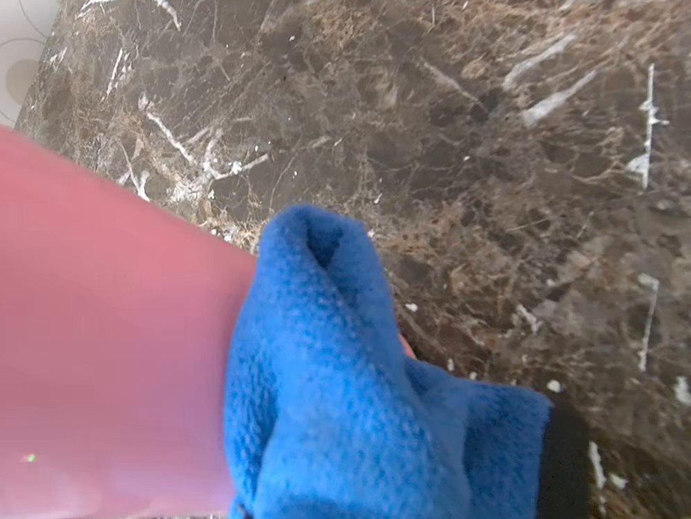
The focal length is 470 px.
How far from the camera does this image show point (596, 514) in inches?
5.25

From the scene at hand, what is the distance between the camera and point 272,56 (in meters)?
0.26

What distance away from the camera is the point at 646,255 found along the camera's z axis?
140 millimetres

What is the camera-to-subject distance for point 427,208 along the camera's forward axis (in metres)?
0.18

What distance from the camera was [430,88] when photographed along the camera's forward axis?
19.3 cm

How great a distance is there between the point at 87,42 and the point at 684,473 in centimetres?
51.6

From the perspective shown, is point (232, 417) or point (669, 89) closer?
point (232, 417)

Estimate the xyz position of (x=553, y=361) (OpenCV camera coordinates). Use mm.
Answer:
(60, 28, 147)

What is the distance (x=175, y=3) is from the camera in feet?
1.11

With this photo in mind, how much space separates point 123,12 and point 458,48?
34.0cm

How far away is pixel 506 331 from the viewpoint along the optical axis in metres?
0.16

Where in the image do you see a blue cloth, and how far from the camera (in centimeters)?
(350, 413), 7.0 centimeters

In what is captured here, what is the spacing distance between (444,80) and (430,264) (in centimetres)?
6.9

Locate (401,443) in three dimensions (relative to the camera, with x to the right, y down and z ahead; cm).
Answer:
(0.8, 2.5, 6.9)

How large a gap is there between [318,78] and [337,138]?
37mm

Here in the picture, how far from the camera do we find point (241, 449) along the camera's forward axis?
85 mm

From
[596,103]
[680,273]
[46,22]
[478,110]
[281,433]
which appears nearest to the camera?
[281,433]

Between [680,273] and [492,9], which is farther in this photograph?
[492,9]
